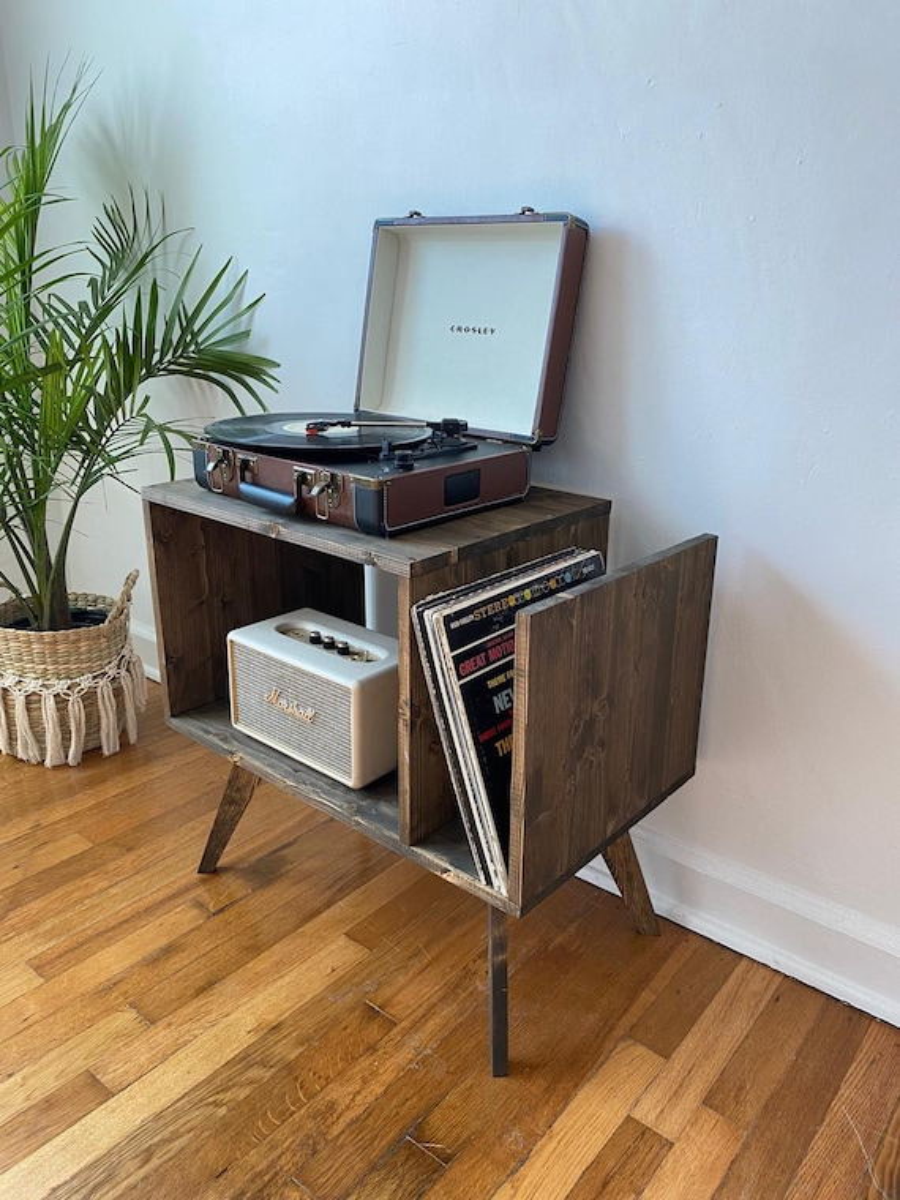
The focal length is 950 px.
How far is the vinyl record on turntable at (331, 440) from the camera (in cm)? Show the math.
Edges: (204, 428), (422, 443)
Actual size ≈ 31.1 cm
Size in the image = √((422 - 204)² + (443 - 428)²) = 219 px
Distance from the camera = focal length · actual size / size in the image = 950 · 31.1 / 219 = 134.9 cm
